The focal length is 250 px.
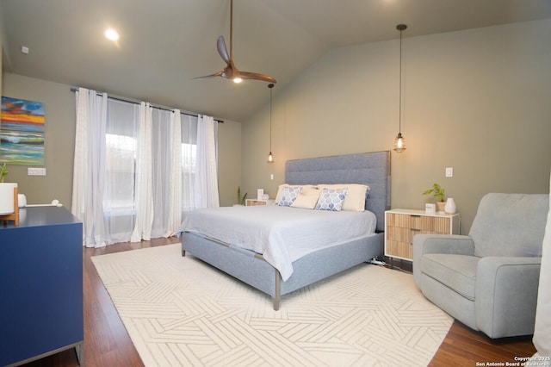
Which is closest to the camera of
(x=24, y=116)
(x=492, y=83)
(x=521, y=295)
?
(x=521, y=295)

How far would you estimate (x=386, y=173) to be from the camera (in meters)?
3.84

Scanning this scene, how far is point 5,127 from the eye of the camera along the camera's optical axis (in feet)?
12.0

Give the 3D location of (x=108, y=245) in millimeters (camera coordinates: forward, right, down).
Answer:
(4477, -2958, 1093)

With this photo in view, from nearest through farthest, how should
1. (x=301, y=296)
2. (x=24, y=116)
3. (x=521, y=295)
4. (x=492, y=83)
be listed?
(x=521, y=295) → (x=301, y=296) → (x=492, y=83) → (x=24, y=116)

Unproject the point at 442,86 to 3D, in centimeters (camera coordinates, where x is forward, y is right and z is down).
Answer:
(345, 229, -132)

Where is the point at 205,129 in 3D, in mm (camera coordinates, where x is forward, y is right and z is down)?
(5754, -1601, -1228)

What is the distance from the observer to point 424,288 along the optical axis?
2402 millimetres

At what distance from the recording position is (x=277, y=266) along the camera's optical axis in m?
2.23

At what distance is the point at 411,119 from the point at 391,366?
3250 mm

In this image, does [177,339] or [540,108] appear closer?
[177,339]

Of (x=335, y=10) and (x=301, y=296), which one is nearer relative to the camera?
(x=301, y=296)

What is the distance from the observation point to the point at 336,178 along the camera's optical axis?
4375 mm

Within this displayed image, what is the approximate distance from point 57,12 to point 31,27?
0.45 metres

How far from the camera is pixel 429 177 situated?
11.7 ft

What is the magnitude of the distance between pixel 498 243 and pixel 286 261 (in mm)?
1956

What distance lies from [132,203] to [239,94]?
3.06m

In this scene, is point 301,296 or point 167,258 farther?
point 167,258

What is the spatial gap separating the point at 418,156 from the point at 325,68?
2.34 meters

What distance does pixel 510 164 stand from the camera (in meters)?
2.97

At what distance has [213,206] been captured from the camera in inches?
230

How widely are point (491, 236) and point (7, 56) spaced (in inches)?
243

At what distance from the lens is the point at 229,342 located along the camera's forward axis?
1797mm
